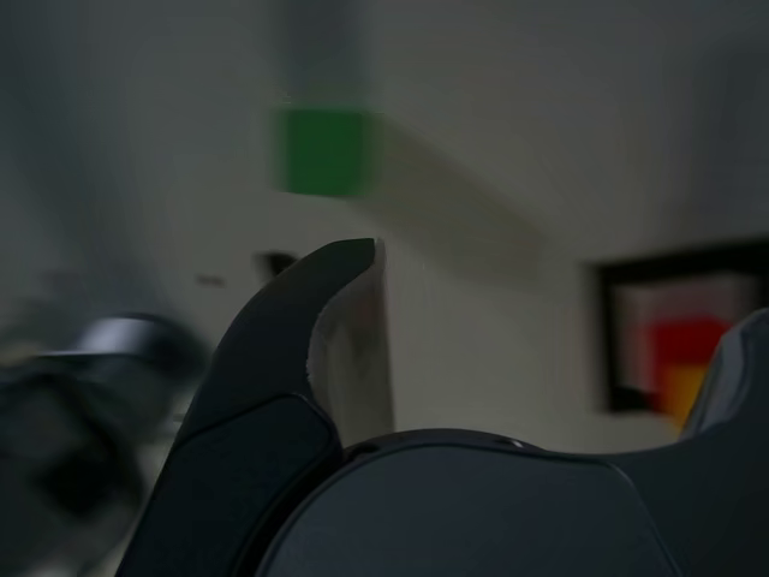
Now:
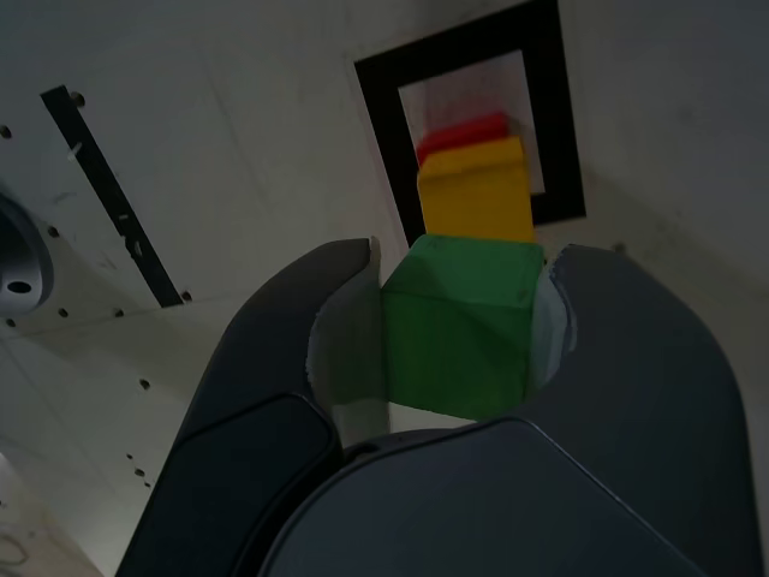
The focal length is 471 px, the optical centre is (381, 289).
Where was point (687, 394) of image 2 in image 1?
on the gripper
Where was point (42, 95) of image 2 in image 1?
[255, 254]
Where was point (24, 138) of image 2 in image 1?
[221, 290]
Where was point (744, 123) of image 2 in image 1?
out of view
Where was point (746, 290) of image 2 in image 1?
out of view
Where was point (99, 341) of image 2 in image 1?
hidden
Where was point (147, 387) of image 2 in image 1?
hidden
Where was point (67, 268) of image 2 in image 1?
hidden
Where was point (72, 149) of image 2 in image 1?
hidden
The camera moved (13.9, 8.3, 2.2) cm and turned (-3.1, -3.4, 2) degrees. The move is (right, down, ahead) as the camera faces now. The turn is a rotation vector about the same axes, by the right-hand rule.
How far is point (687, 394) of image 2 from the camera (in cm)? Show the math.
Same point in image 1: it moves with the camera, so can't triangulate
Depth ≈ 6.2 cm
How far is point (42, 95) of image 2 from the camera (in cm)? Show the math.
Same point in image 1: (255, 254)
Lens distortion: small
Without the rotation = (255, 254) rotated by (3.1, 3.4, -2) degrees = (282, 233)
Disparity in x = 282 − 42 = 240 px
Pixels from centre = 282 − 381 = -99 px
Depth = (focal length × move right − pixels from centre × move ahead) ÷ disparity = (471 × 13.9 − (-99) × 2.2) ÷ 240 = (6546.9 − (-217.8)) ÷ 240 = 6764.7 ÷ 240 = 28.2 cm
